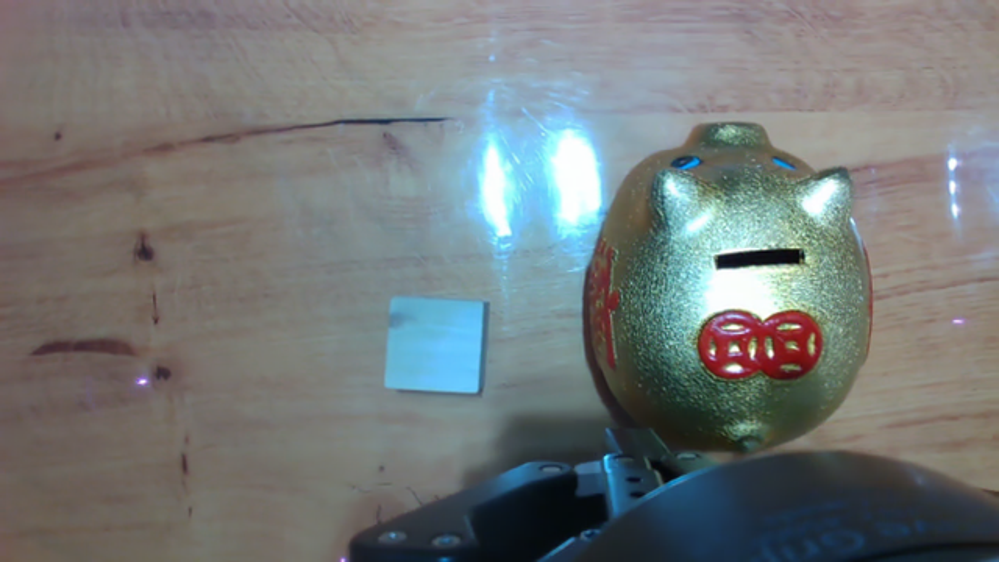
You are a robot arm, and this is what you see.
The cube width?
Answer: 5.2 centimetres
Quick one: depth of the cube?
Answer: 37.5 centimetres
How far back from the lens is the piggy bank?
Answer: 29.8 centimetres
